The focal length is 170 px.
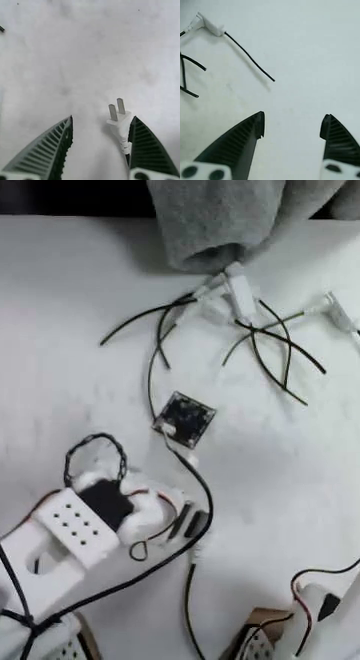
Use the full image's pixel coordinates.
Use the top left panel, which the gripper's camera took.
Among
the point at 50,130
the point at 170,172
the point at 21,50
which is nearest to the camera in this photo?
the point at 170,172

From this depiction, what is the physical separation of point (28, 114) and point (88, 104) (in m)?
0.06

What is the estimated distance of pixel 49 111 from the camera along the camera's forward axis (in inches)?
6.47

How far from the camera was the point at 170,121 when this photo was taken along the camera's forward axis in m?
0.18

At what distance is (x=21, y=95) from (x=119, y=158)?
0.12m

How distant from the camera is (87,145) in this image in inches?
6.81

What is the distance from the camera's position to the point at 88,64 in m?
0.16

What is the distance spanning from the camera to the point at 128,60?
169 millimetres

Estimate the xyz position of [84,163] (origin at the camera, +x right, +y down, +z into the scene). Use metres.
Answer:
(-0.006, 0.074, 0.174)

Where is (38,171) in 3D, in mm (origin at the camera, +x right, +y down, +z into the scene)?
(-25, 39, 81)

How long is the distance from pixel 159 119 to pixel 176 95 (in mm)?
30

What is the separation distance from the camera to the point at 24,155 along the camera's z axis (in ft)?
0.29

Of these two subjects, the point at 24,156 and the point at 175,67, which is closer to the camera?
the point at 24,156

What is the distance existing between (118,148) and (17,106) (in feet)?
0.36

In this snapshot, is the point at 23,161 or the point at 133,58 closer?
the point at 23,161

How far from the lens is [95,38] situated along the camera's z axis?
16.2 cm

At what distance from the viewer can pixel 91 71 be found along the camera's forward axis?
0.17m
